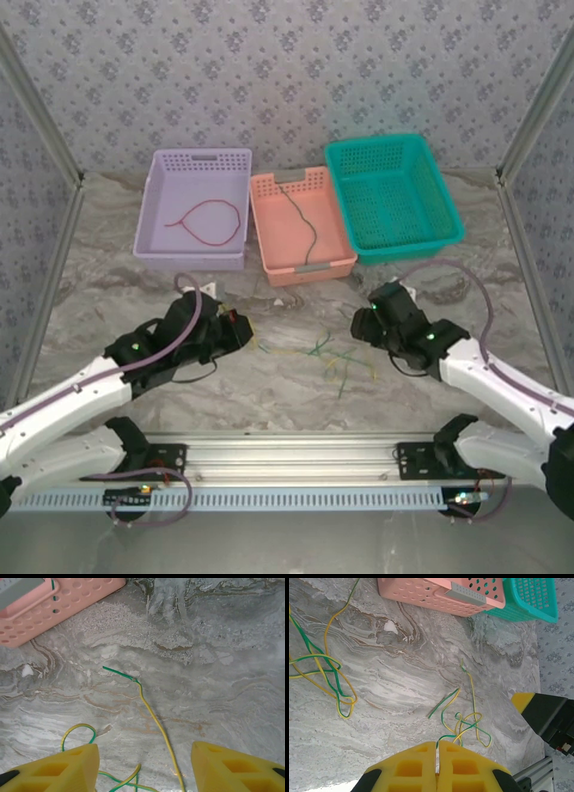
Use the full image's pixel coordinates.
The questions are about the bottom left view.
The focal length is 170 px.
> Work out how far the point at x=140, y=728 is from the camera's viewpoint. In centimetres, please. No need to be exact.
Maybe 18 cm.
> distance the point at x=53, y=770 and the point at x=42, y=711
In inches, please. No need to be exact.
Roughly 7 in.
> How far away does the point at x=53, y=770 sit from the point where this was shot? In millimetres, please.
Around 73 mm.
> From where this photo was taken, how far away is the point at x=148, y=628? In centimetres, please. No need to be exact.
Close to 19 cm.
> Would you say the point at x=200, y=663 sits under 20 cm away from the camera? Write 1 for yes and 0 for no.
1
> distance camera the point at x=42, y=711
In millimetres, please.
228 mm from the camera.
